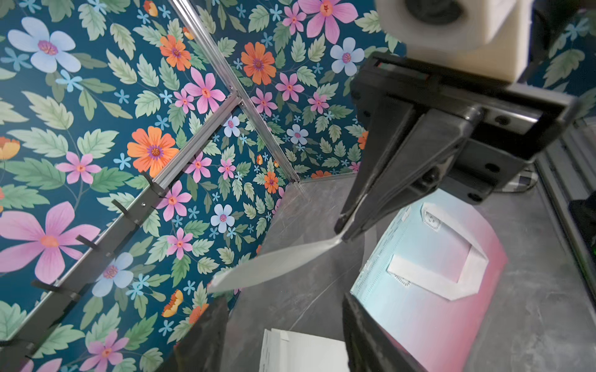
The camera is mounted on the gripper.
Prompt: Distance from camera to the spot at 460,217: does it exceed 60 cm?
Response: Nope.

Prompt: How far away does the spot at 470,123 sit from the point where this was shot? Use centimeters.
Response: 9.8 cm.

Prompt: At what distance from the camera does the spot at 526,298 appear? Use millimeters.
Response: 360 mm.

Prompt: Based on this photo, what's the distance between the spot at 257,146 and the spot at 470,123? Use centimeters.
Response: 77.9 cm.

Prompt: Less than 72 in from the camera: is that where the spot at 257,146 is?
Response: Yep.

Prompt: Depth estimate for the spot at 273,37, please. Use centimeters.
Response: 60.3 cm.

